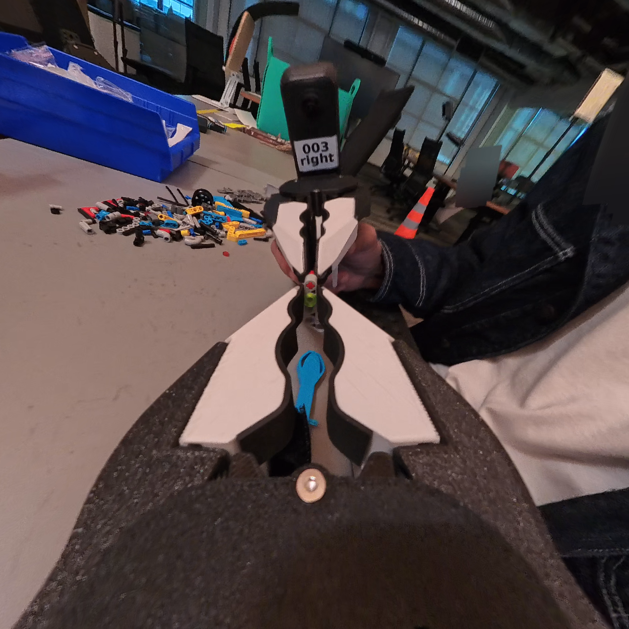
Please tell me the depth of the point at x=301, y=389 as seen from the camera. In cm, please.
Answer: Approximately 22.3 cm
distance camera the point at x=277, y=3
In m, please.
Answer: Approximately 1.127 m
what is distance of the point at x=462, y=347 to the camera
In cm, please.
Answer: Approximately 35.0 cm
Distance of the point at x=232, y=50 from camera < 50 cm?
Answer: No
